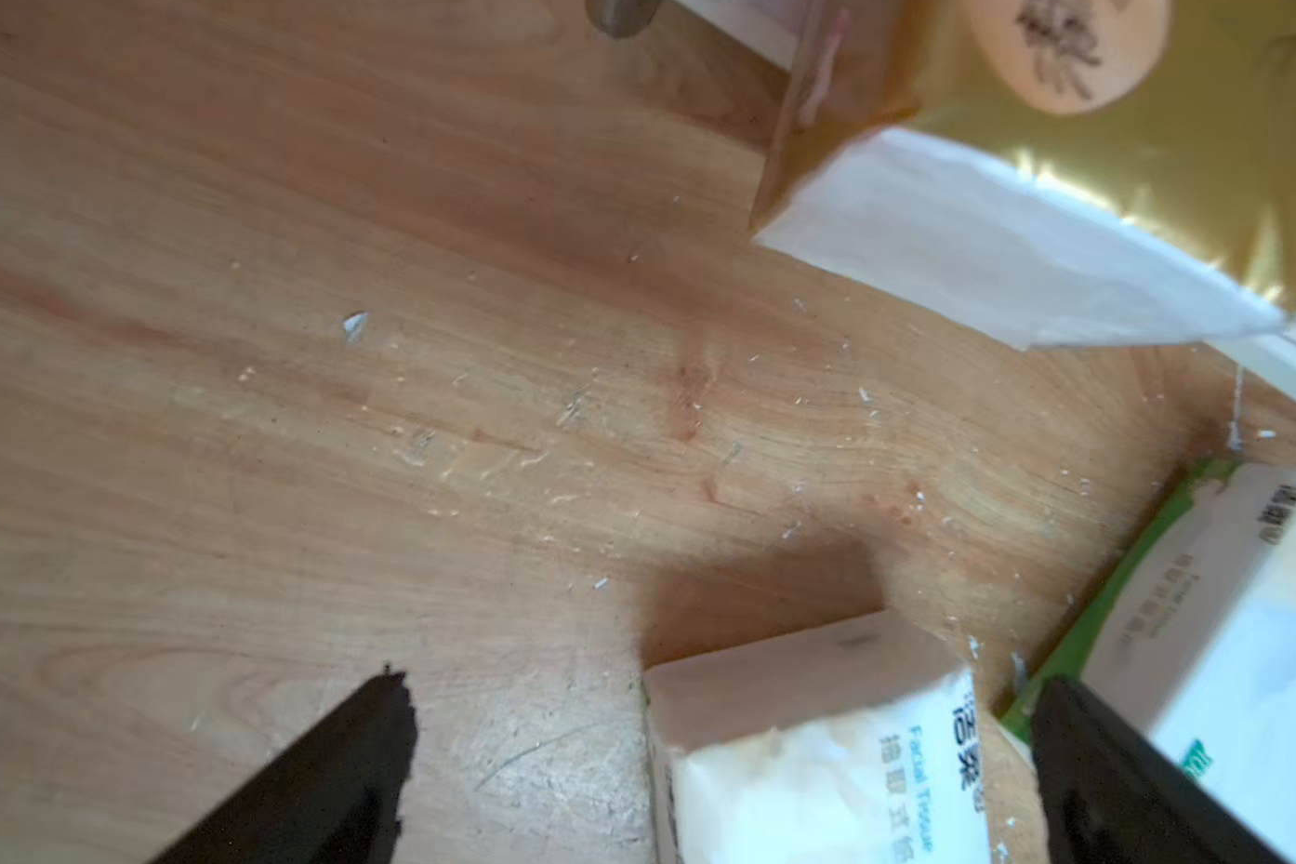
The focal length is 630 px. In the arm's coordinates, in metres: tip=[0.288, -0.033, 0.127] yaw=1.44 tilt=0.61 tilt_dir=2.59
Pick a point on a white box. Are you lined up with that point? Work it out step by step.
White box: pixel (811, 737)
Spot straight below the gripper: (617, 548)
Error right in the image ≈ 0.043 m
Error up in the image ≈ -0.037 m
Image right, in the arm's axes = (cos(yaw), sin(yaw)) = (cos(1.44), sin(1.44)) = (0.130, 0.991)
Image up, in the arm's axes = (-sin(yaw), cos(yaw)) = (-0.991, 0.130)
Move = error right × image right + error up × image up = 0.043 × (0.130, 0.991) + (-0.037) × (-0.991, 0.130) = (0.042, 0.038) m
Target = tip + move = (0.288, -0.033) + (0.042, 0.038) = (0.330, 0.005) m
Distance to move = √(0.042² + 0.038²) = 0.057 m
Lined up (within 0.02 m)? 0.057 ≥ 0.02, so no
